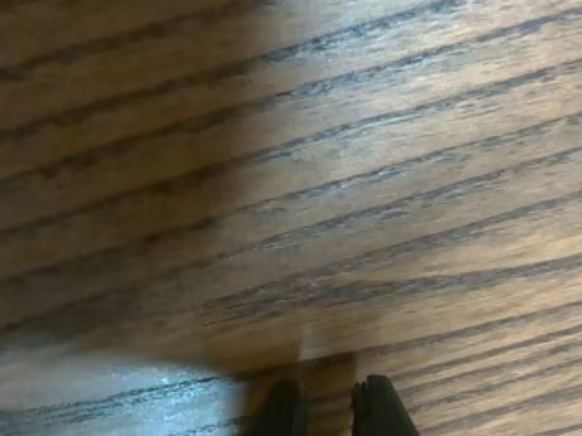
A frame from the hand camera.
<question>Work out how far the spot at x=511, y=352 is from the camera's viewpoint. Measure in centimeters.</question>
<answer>~10.9 centimeters</answer>
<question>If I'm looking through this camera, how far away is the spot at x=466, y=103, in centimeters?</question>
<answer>~8.7 centimeters</answer>
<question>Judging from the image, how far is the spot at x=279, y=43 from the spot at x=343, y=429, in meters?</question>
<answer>~0.069 meters</answer>
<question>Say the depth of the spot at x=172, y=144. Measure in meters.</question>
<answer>~0.081 meters</answer>
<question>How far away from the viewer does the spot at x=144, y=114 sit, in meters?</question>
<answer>~0.079 meters</answer>
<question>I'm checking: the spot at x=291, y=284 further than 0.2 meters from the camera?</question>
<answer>nope</answer>
